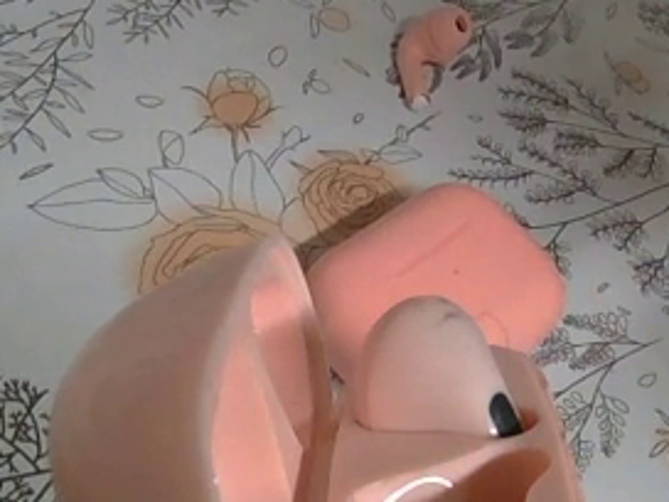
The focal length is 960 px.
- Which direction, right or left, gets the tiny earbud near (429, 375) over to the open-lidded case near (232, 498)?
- left
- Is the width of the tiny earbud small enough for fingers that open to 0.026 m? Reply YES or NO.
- YES
